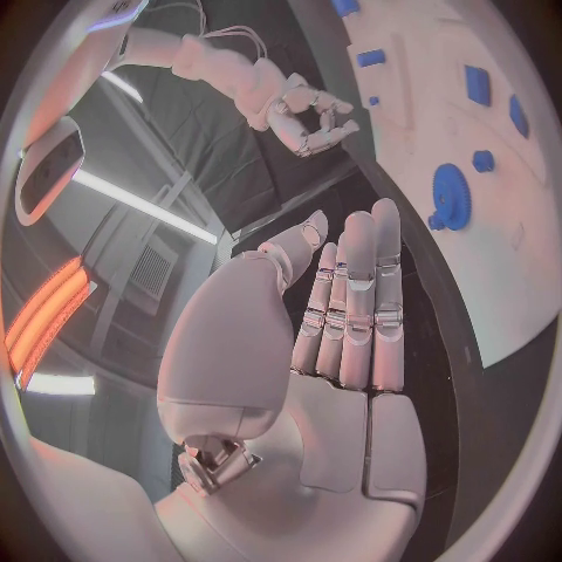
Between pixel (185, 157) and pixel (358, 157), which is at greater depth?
pixel (185, 157)
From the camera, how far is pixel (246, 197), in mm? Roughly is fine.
1296
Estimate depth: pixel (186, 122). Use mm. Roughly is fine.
864
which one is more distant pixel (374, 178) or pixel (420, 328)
pixel (420, 328)
